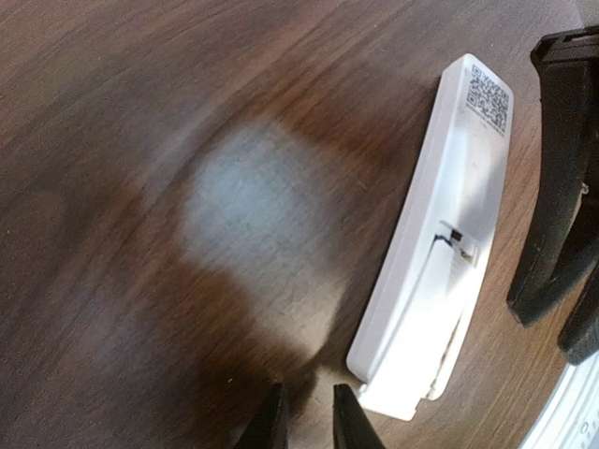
- What's the distance to pixel (234,183) from the camera position?
- 0.105 metres
- Point to a remote.
- (450,168)
- Let me know the depth of pixel (349,73).
- 0.122 metres
